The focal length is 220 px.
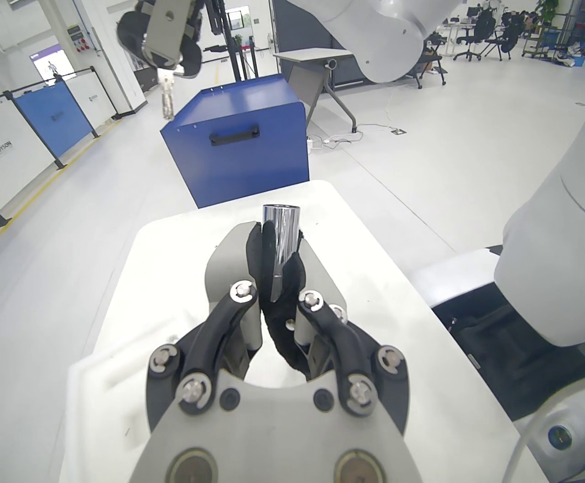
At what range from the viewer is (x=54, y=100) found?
3178 mm

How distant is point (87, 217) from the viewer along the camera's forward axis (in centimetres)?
200.4

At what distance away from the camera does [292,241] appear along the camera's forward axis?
4.48 inches

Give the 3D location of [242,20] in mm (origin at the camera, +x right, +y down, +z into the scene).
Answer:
(-769, -4595, 4187)

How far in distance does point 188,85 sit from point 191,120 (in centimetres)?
583.9

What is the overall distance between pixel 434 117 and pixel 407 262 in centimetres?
232.8

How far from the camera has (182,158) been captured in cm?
65.3

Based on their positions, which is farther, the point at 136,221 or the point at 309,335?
the point at 136,221

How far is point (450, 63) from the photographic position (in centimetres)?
428.7

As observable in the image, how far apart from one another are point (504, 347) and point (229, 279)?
816 mm

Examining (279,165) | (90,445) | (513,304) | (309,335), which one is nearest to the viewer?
(309,335)

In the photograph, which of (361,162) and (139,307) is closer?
(139,307)

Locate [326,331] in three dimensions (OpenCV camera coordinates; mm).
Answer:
(16, 31, 78)

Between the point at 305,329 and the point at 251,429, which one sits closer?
the point at 251,429

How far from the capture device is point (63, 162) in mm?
3366

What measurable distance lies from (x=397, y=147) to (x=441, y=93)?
1.996m

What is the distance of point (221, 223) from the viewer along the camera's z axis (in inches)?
24.12

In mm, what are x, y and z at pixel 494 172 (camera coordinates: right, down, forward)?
(1706, -584, 1631)

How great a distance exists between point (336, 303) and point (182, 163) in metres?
0.715

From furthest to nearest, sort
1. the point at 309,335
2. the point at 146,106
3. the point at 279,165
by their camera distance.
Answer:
1. the point at 146,106
2. the point at 279,165
3. the point at 309,335

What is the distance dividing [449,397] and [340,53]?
2.672 meters

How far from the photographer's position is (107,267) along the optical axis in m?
1.481

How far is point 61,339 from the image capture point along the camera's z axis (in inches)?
44.78
